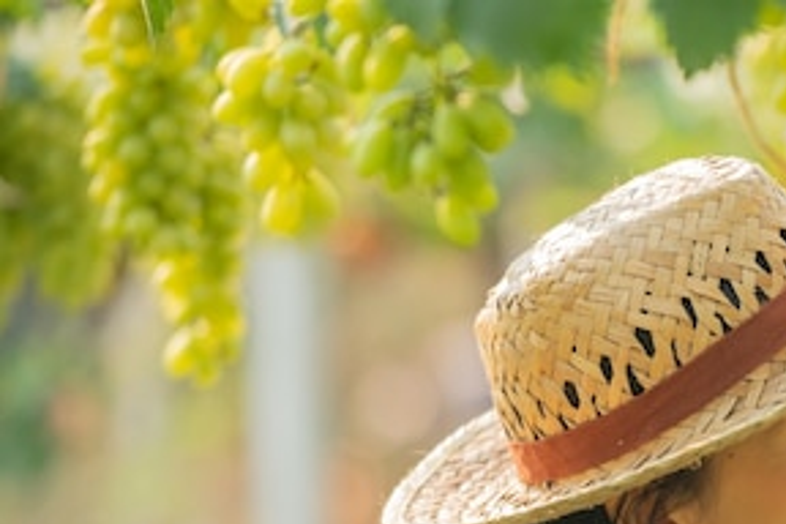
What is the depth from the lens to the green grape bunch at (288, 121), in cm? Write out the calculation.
Opposite edges: (243, 46), (321, 225)
Physical size parallel to the image plane ≈ 11.5 cm
Size in the image = √((321 - 243)² + (225 - 46)²) = 195 px
Focal length ≈ 5440 px
Distance from the camera = focal length × physical size / size in the image = 5440 × 11.5 / 195 = 320.8 cm
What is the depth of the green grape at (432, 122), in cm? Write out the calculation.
Opposite edges: (330, 4), (471, 243)
Physical size parallel to the image plane ≈ 16.1 cm
Size in the image = √((471 - 330)² + (243 - 4)²) = 277 px
Distance from the camera = focal length × physical size / size in the image = 5440 × 16.1 / 277 = 316.2 cm
